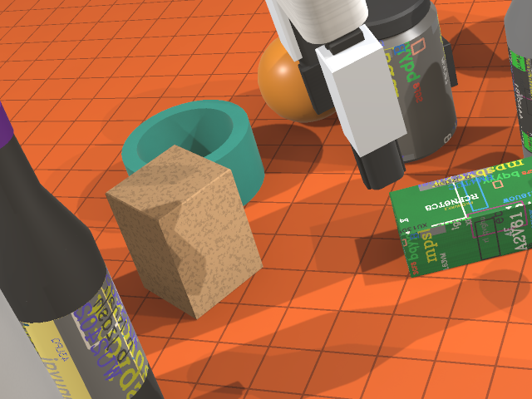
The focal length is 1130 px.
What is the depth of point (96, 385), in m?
0.633
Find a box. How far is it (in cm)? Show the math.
Pixel: (185, 229)
Edges: (157, 156), (218, 302)
Apparent size = √((218 − 157)² + (302 − 156)²) = 158 px
Actual size ≈ 10.7 cm
Depth = focal length × actual size / apparent size = 1130 × 10.7 / 158 = 76.5 cm
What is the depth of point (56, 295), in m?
0.595
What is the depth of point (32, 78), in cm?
110.7
